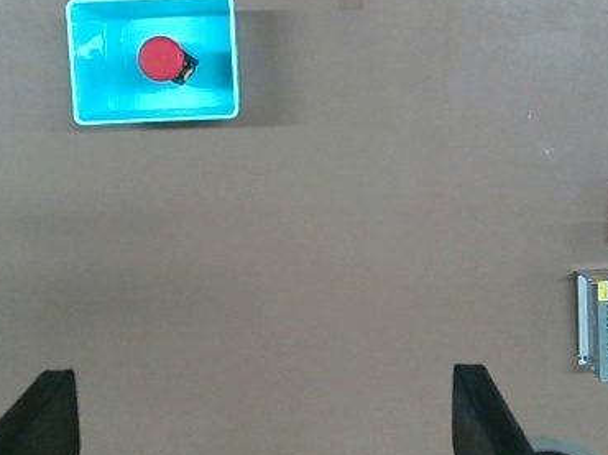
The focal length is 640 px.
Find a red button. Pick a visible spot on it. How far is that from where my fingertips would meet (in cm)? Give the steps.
Where the fingertips would meet: at (269, 382), depth ≈ 16.4 cm
Red button: at (160, 59), depth ≈ 54.2 cm
Forward = object depth − fingertip depth = 54.2 − 16.4 = 37.8 cm
Right of the fingertips ≈ -11.6 cm
Down from the fingertips ≈ -13.2 cm
Distance = √(forward² + right² + down²) = √(37.8² + (-11.6)² + (-13.2)²) = 41.7 cm
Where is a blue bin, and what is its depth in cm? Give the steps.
Location: (109, 28)
Opposite edges: (69, 63), (236, 54)
Size in pixels = √((236 − 69)² + (63 − 54)²) = 167 px
Actual size ≈ 15.5 cm
Depth = focal length × actual size / size in pixels = 640 × 15.5 / 167 = 59.4 cm
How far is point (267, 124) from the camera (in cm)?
62.4
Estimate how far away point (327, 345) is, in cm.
64.7
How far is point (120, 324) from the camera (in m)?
0.646
